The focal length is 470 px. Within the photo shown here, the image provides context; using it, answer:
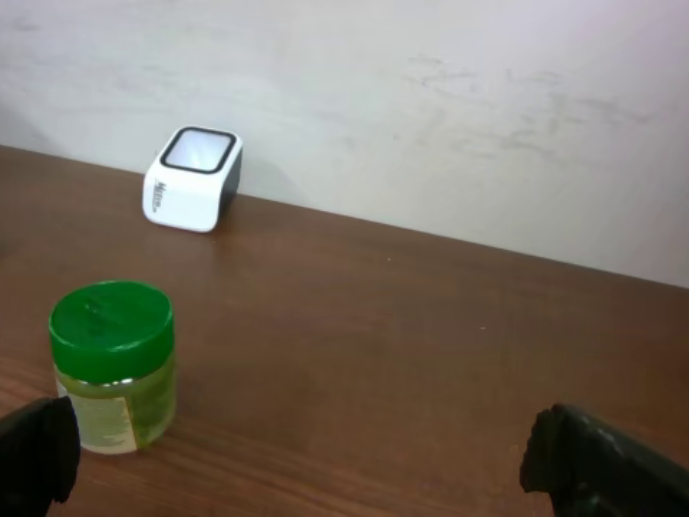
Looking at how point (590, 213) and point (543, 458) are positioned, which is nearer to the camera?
point (543, 458)

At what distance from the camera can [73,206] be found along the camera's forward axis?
0.530 m

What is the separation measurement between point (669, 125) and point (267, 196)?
0.472m

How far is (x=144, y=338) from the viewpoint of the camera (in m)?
0.238

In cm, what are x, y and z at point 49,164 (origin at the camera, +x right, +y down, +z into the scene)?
(-42.2, -13.5, 62.3)

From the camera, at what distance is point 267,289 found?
0.452 meters

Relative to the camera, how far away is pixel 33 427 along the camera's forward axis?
79 millimetres

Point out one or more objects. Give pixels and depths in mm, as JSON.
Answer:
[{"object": "green-lidded jar", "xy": [112, 365], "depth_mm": 229}]

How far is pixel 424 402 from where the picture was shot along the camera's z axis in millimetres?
358

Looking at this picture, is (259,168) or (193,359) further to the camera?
(259,168)

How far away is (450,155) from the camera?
584 mm

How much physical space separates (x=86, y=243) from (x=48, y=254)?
0.041 metres

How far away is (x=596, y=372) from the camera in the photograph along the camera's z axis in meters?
0.431

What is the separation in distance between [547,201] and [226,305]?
411mm

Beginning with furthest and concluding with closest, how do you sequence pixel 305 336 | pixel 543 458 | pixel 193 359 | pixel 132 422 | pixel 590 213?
pixel 590 213, pixel 305 336, pixel 193 359, pixel 132 422, pixel 543 458

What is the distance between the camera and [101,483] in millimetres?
250

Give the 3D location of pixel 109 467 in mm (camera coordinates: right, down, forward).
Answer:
(-137, 123, 259)

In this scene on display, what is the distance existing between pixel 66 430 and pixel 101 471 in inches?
8.12
